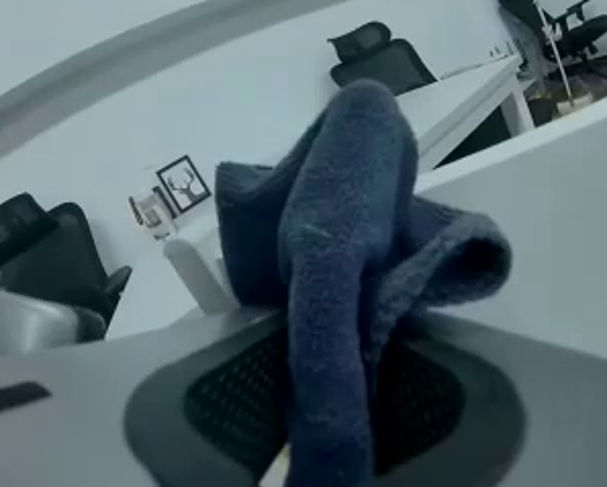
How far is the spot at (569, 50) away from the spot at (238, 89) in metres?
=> Close to 2.28 m.
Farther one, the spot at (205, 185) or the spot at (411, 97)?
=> My answer is the spot at (205, 185).
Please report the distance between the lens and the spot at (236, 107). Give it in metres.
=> Somewhere near 1.24 m.
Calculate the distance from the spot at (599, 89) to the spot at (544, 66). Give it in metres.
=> That's roughly 0.53 m.
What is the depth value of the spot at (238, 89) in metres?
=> Estimated at 1.22 m.
